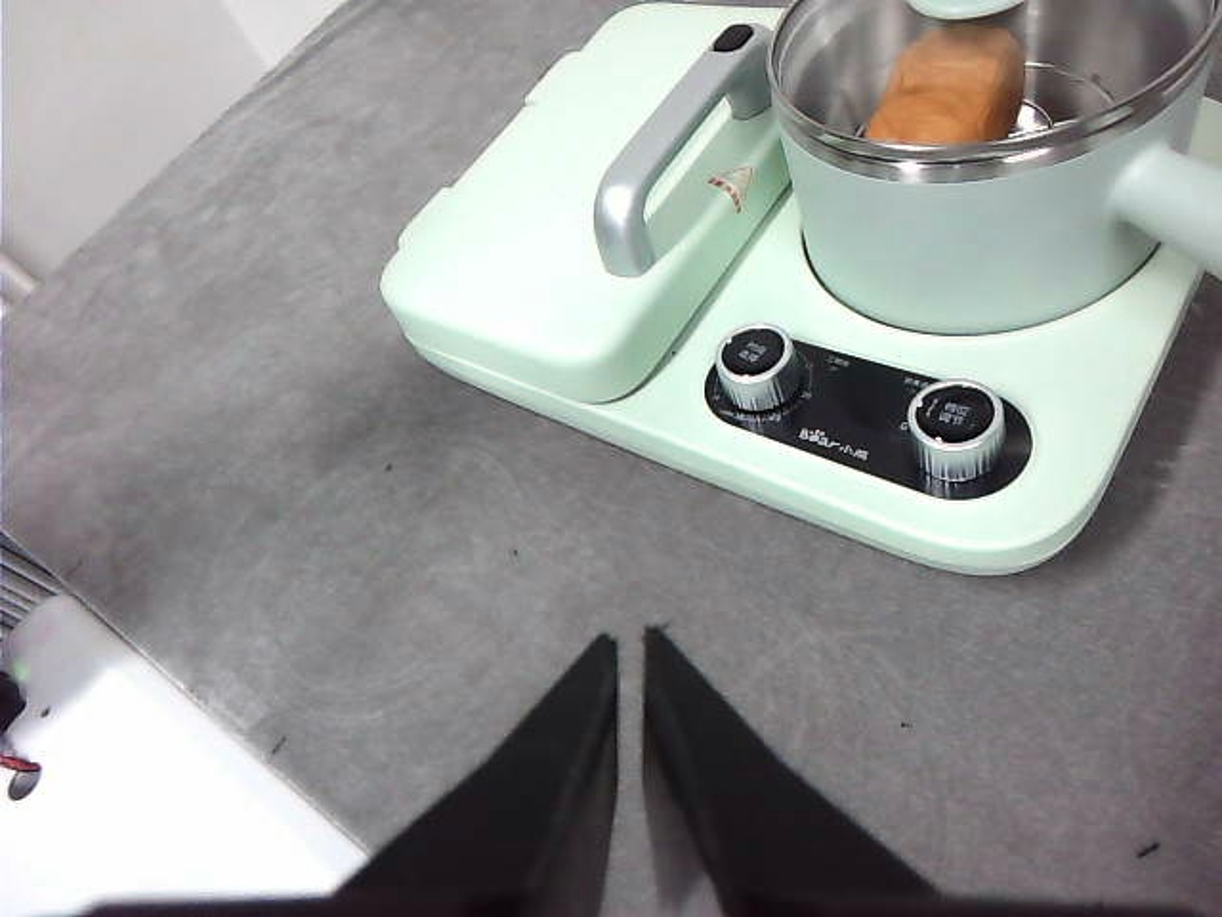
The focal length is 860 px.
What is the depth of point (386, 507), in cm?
48.1
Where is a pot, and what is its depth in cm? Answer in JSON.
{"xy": [993, 213], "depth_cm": 30.2}
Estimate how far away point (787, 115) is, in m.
0.324
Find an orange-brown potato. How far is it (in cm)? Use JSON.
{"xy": [942, 85], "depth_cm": 31.9}
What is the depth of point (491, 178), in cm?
46.8
